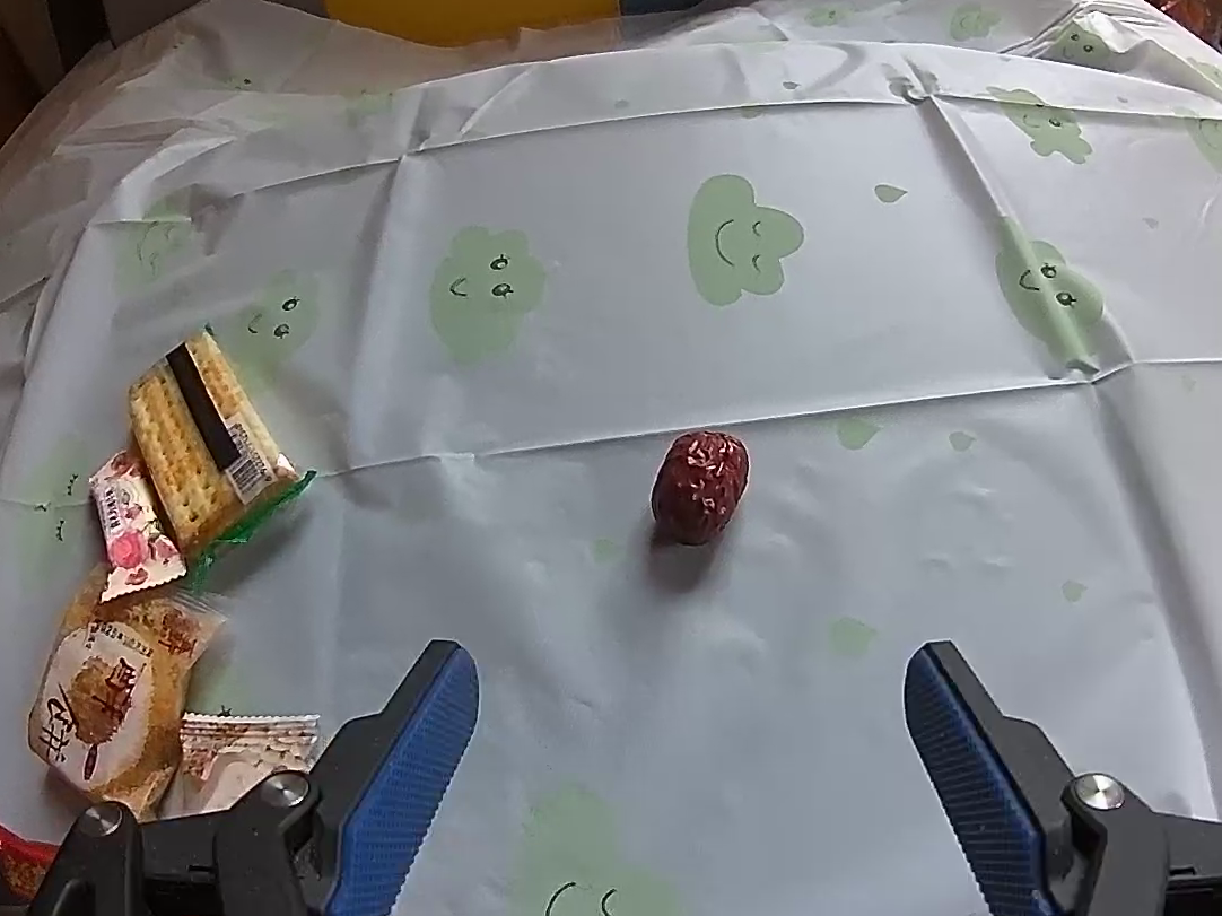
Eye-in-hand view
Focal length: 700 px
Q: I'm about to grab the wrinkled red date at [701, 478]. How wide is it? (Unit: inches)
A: Somewhere near 0.9 inches.
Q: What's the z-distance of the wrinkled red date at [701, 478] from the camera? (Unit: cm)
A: Close to 18.8 centimetres.
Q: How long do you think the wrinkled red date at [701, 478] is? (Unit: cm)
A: It measures roughly 3.3 centimetres.
